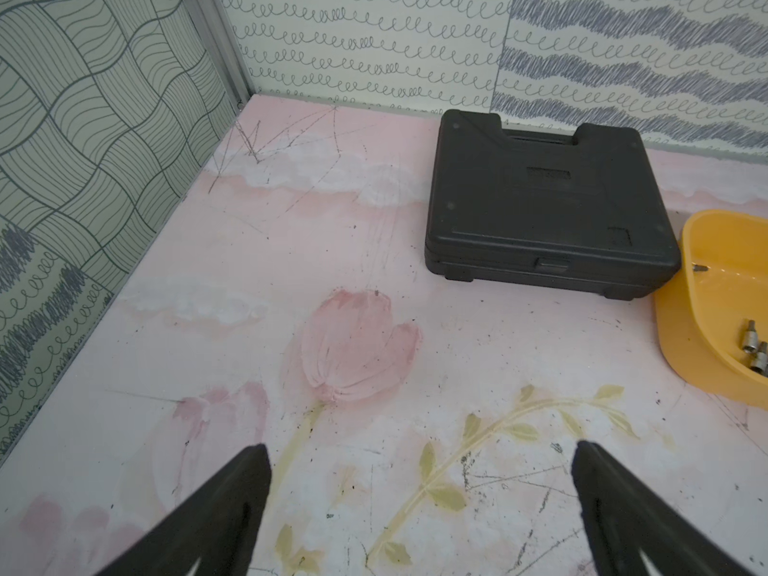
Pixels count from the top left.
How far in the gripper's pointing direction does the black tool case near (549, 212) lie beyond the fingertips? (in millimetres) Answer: 234
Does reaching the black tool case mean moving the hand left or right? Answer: right
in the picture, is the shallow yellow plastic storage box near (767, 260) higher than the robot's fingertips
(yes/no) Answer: Yes.
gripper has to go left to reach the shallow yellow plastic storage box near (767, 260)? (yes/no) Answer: No.
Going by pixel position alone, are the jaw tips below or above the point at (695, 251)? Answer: Below.
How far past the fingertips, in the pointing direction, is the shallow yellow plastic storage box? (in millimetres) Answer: 239
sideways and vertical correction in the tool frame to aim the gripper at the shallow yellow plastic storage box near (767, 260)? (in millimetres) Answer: 354 right, 43 down
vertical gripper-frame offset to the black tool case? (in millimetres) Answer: 5 up
